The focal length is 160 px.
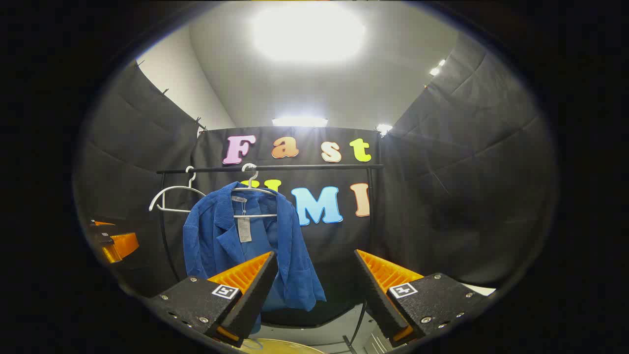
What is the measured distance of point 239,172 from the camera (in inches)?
44.67

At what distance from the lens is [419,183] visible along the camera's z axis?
0.772 meters

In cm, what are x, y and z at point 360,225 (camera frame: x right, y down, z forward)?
(32.5, 37.0, 106.4)

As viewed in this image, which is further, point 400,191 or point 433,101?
point 400,191

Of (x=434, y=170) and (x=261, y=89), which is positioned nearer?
(x=434, y=170)

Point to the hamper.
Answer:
[280, 344]

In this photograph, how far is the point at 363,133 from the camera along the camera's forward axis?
1.459m

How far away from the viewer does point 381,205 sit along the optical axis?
113.4 cm

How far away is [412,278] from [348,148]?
53.71 inches

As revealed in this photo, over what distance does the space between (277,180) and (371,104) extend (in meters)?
2.442

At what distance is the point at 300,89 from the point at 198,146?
1826 millimetres

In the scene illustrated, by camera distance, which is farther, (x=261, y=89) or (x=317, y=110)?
(x=317, y=110)

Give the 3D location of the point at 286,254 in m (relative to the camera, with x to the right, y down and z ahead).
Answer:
(-0.100, 0.283, 0.470)

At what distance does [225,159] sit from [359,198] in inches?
45.12

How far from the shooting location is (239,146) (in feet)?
3.996

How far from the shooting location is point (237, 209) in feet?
1.429

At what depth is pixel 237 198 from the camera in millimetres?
440

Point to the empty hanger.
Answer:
(174, 199)

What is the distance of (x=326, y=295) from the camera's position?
82.3cm
